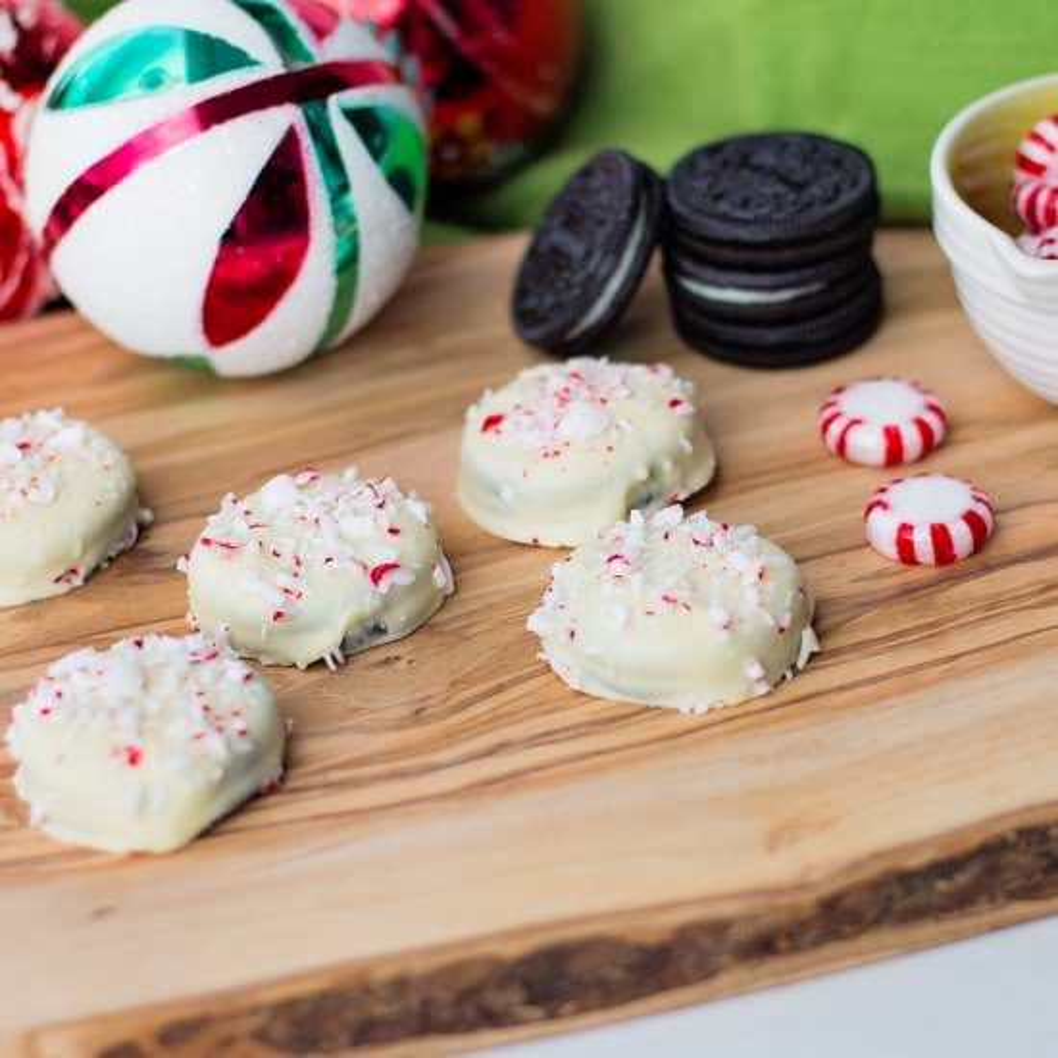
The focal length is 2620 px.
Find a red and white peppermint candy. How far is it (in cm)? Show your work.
Position in the image: (930, 520)
Opposite edges: (864, 522), (995, 518)
Size in pixels = √((995 - 864)² + (522 - 518)²) = 131 px
Physical size ≈ 2.5 cm
Depth = focal length × physical size / size in pixels = 2620 × 2.5 / 131 = 50.0 cm
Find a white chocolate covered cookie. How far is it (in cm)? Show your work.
Position in the image: (676, 614)
Opposite edges: (529, 618), (810, 614)
Size in pixels = √((810 - 529)² + (618 - 614)²) = 281 px
Physical size ≈ 5.1 cm
Depth = focal length × physical size / size in pixels = 2620 × 5.1 / 281 = 47.6 cm
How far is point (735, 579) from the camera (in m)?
0.481
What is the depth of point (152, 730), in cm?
45.8
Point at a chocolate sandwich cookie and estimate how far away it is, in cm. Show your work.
Position in the image: (783, 335)
Opposite edges: (685, 341), (878, 322)
Size in pixels = √((878 - 685)² + (341 - 322)²) = 194 px
Physical size ≈ 4.2 cm
Depth = focal length × physical size / size in pixels = 2620 × 4.2 / 194 = 56.7 cm
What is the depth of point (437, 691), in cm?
48.9
